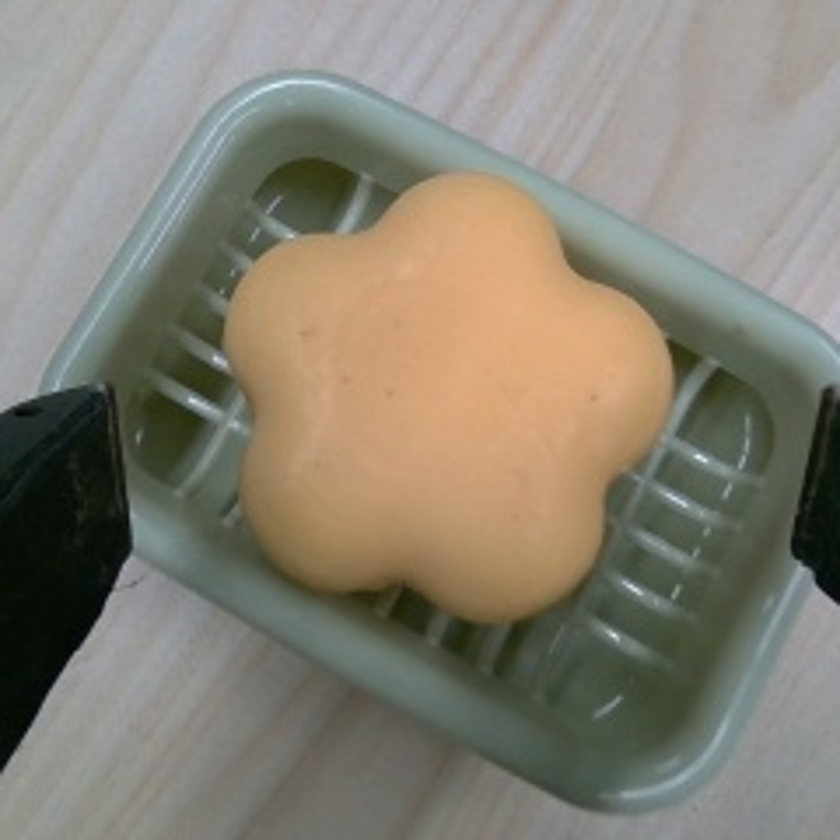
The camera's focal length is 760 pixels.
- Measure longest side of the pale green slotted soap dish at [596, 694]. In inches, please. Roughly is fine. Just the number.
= 5
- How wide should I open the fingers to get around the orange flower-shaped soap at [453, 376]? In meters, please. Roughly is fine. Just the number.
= 0.06
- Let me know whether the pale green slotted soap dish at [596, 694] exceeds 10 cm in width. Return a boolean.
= false
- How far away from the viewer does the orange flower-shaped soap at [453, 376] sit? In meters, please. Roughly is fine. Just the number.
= 0.10
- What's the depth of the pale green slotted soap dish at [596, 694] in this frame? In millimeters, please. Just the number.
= 133
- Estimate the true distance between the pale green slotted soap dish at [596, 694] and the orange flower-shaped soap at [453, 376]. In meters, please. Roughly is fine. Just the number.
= 0.07
